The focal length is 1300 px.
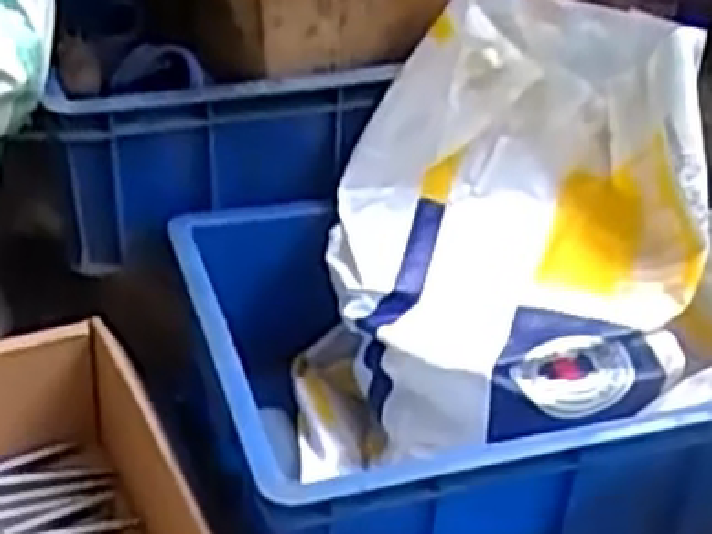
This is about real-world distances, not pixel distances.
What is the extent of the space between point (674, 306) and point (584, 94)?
0.178 m

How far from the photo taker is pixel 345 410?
0.940 m

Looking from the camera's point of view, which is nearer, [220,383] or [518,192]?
[220,383]

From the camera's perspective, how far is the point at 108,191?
36.90 inches

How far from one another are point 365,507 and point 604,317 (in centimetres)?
23.9

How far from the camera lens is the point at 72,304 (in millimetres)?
1065

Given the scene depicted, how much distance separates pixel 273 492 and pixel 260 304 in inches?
9.47

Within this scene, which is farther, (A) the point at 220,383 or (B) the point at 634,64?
(B) the point at 634,64

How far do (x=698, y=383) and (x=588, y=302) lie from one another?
94 mm

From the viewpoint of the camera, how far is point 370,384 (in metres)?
0.919

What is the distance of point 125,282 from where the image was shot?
98.9 centimetres

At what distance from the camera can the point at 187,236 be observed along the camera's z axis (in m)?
0.912

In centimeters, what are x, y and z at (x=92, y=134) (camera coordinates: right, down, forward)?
(-17.8, -9.0, 89.8)

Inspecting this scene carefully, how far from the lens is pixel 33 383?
953 mm

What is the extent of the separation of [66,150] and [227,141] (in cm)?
10.8

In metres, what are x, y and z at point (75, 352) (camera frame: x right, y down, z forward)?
(-0.197, 0.060, 0.934)

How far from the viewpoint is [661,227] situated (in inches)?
36.33

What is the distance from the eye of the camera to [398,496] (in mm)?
750

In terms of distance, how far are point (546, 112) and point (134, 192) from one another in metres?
0.309

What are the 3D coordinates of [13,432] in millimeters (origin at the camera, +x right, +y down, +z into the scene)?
(-252, 123, 981)

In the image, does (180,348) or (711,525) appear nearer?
(711,525)
